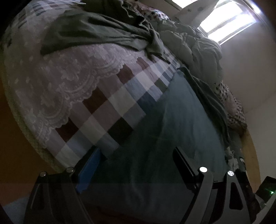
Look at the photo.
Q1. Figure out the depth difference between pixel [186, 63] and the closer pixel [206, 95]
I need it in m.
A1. 0.197

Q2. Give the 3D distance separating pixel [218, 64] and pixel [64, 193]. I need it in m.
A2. 0.916

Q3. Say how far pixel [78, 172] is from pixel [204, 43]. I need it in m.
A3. 0.880

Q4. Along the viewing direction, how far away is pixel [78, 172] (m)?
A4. 0.067

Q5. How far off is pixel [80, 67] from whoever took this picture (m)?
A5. 0.113

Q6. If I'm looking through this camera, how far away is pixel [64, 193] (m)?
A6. 0.044

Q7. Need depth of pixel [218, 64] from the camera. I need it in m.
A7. 0.516

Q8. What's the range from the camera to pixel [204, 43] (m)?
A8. 0.479

